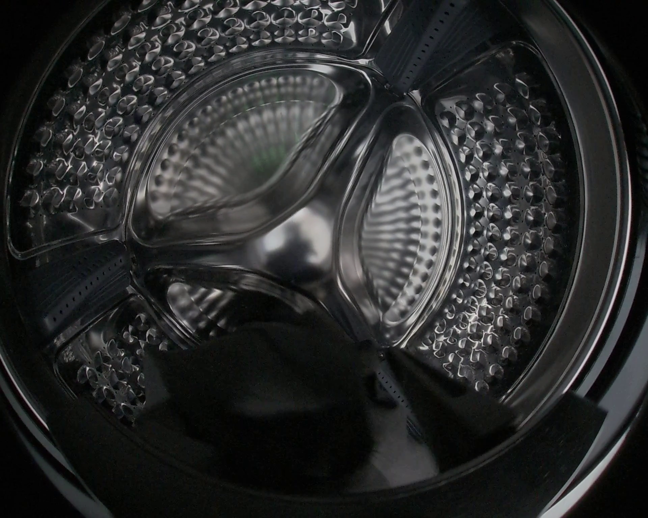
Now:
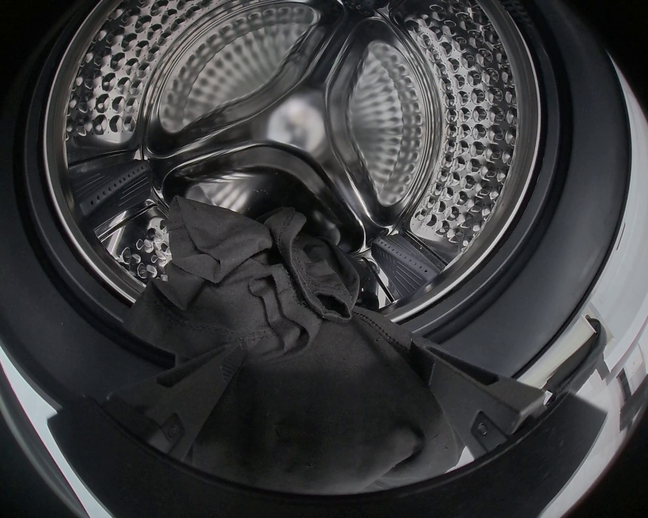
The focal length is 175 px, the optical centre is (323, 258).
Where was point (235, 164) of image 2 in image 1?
[227, 277]
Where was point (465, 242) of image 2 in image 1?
[477, 384]
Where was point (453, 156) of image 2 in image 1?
[471, 280]
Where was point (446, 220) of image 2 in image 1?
[457, 352]
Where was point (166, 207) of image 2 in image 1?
[148, 300]
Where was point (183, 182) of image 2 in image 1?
[170, 278]
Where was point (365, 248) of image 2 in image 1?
hidden
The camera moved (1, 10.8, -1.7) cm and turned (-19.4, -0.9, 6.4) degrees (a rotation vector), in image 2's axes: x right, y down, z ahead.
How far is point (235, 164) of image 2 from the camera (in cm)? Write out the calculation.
In image 1: (227, 277)
Lens distortion: too large to triangulate
Depth ≈ 22.2 cm
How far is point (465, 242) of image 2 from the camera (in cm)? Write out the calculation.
In image 1: (477, 384)
Lens distortion: too large to triangulate
Depth ≈ 21.5 cm
